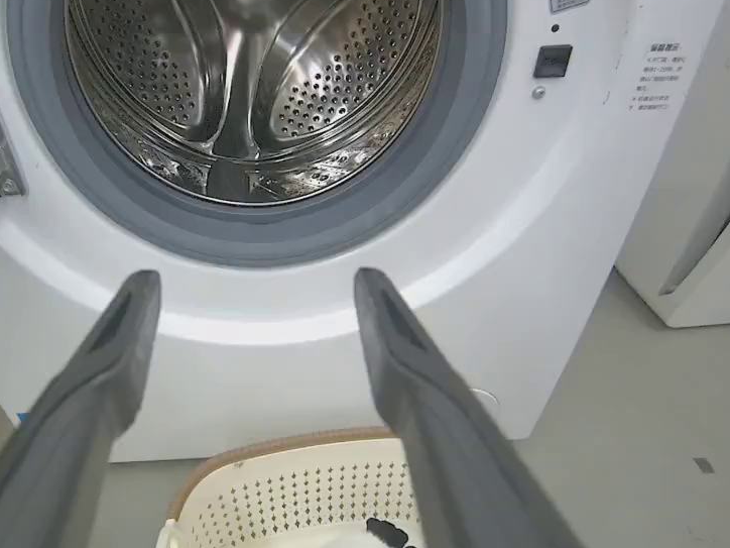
nearer the camera? pixel (664, 472) or pixel (498, 380) -> Pixel (498, 380), by the look of it.
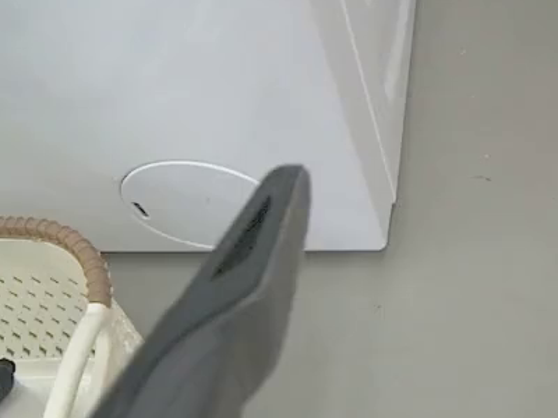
nearer the camera? pixel (325, 50) or pixel (557, 392) -> Pixel (325, 50), by the look of it.
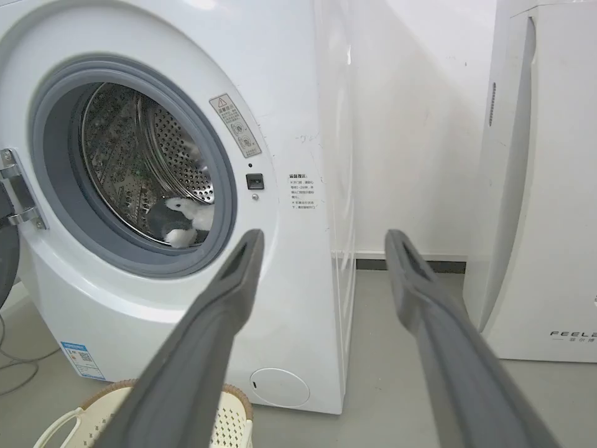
nearer the camera? the plush toy @ (182, 219) or pixel (205, 375) -> Pixel (205, 375), by the look of it.
